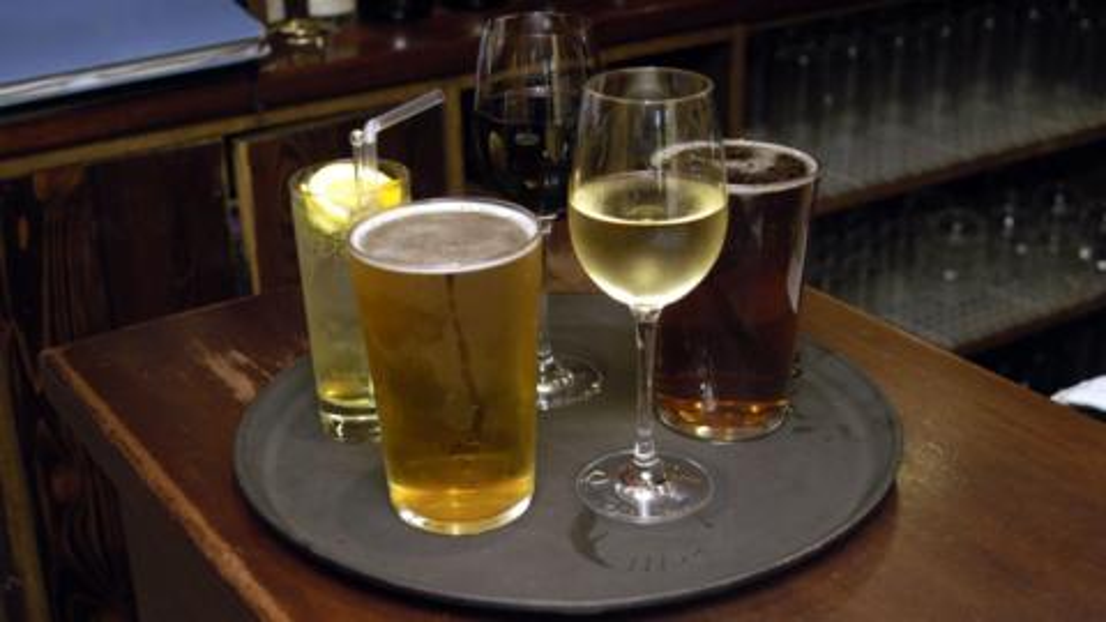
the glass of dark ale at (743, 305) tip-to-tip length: 156 millimetres.
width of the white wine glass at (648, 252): 68 millimetres.
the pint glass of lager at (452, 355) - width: 78 millimetres.
